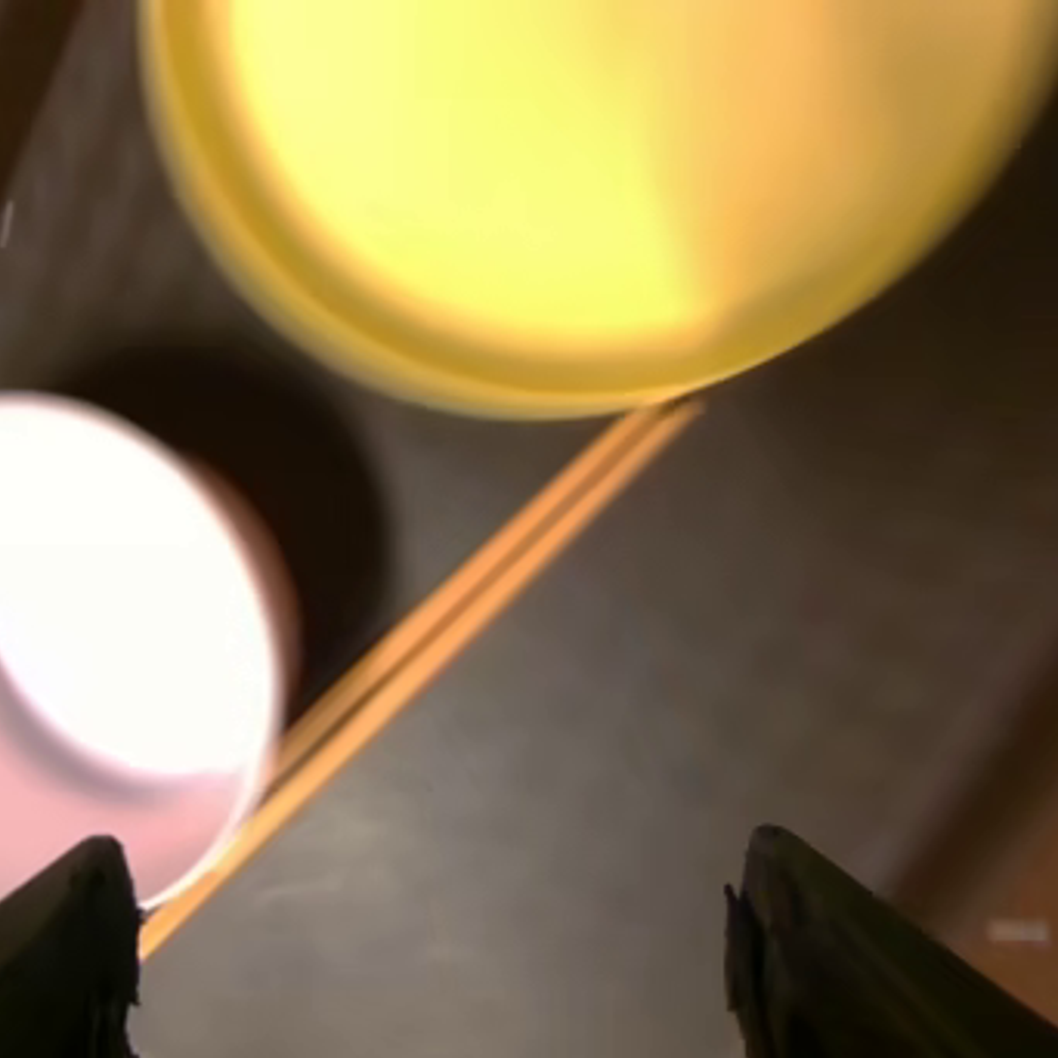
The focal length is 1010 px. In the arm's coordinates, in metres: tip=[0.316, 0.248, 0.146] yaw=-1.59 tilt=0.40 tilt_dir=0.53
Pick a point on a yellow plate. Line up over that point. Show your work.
Yellow plate: pixel (583, 156)
Going straight down, the gripper lands at: (558, 639)
Error right in the image ~ 0.005 m
Error up in the image ~ 0.112 m
Image right, in the arm's axes = (cos(yaw), sin(yaw)) = (cos(-1.59), sin(-1.59)) = (-0.019, -1.000)
Image up, in the arm's axes = (-sin(yaw), cos(yaw)) = (1.000, -0.019)
Move = error right * image right + error up * image up = 0.005 * (-0.019, -1.000) + 0.112 * (1.000, -0.019) = (0.112, -0.007) m
New position = tip + move = (0.316, 0.248) + (0.112, -0.007) = (0.428, 0.241) m
Length of the move = sqrt(0.112**2 + (-0.007)**2) = 0.112 m
Lined up before the move (within 0.02 m)? 0.112 >= 0.02, so no
